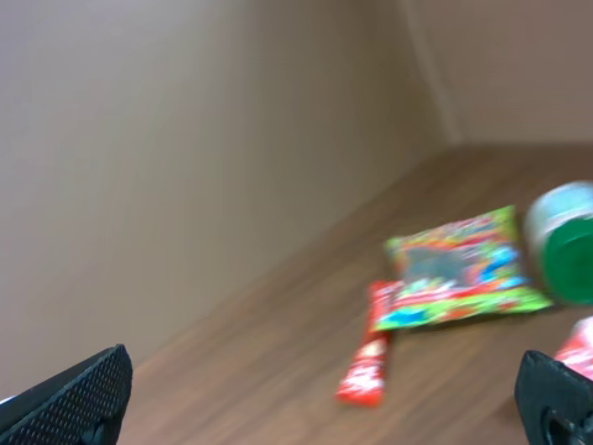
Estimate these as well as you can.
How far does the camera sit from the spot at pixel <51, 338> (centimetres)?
56.9 cm
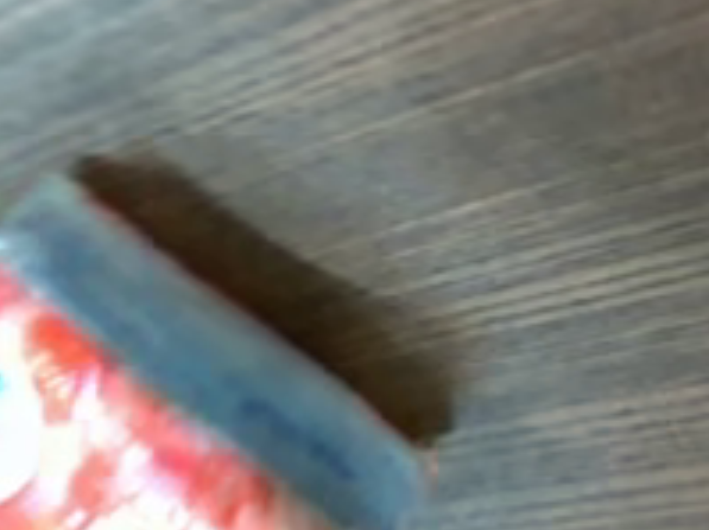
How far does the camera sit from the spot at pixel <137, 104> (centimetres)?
16.8 cm
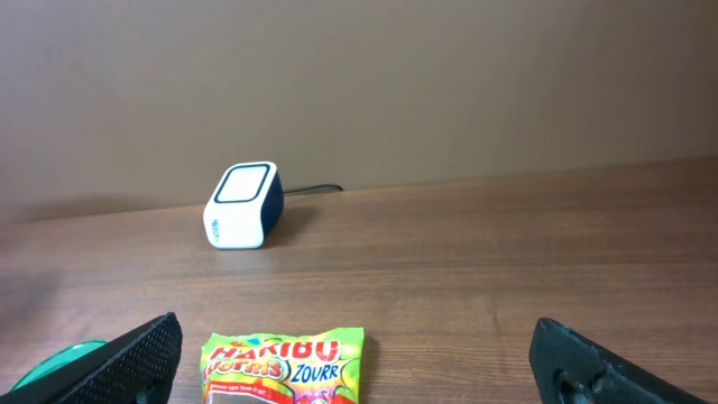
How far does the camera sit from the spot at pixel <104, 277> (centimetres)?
50.6 cm
